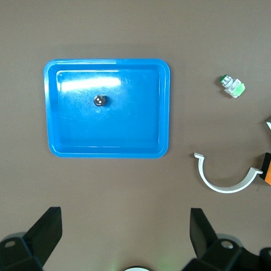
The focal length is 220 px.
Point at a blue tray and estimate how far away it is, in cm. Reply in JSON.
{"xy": [126, 135], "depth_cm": 62.1}
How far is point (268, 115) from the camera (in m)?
0.604
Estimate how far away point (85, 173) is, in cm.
64.5
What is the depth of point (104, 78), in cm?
59.5
